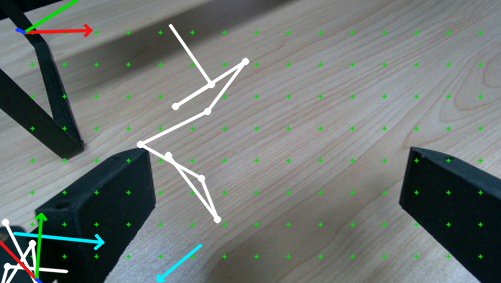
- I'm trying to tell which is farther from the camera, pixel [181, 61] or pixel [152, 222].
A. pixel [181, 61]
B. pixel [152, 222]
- A. pixel [181, 61]
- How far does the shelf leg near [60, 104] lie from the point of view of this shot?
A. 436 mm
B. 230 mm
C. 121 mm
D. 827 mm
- C. 121 mm
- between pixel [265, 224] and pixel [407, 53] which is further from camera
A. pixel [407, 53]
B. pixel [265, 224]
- A. pixel [407, 53]
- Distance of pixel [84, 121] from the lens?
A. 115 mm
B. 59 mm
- A. 115 mm
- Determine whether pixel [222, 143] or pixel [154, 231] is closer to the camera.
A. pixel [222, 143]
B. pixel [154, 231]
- B. pixel [154, 231]
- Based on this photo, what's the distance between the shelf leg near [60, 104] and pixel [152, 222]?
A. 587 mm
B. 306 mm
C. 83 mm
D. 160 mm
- C. 83 mm
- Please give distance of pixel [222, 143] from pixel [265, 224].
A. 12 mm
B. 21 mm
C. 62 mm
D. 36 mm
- D. 36 mm
